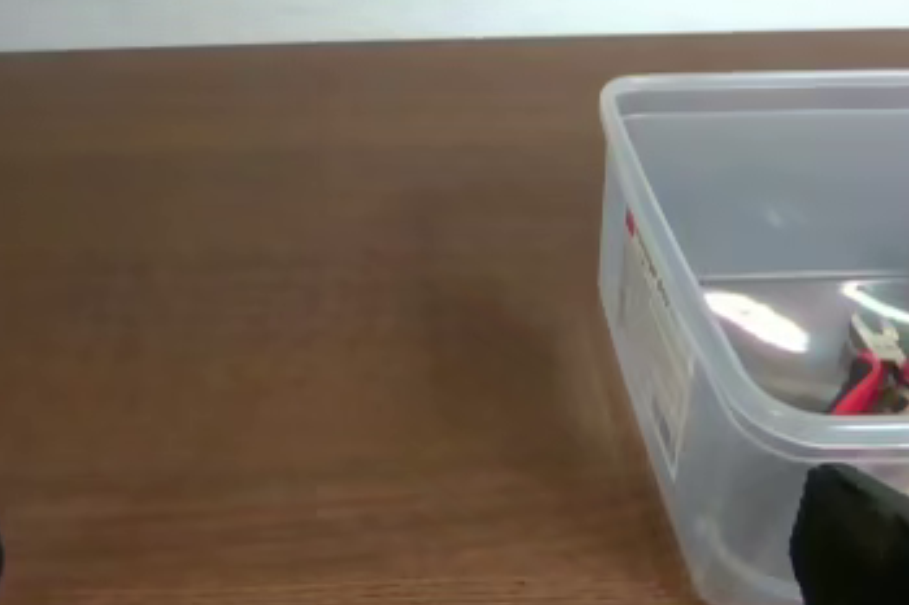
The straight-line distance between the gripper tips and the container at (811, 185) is 32 cm.
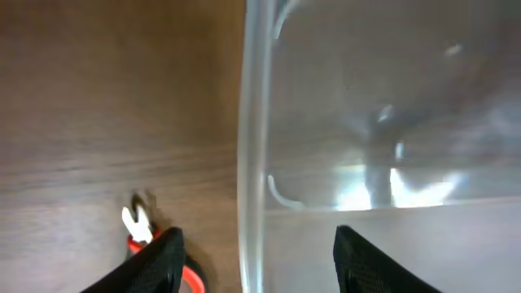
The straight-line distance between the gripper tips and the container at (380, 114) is 13 cm.
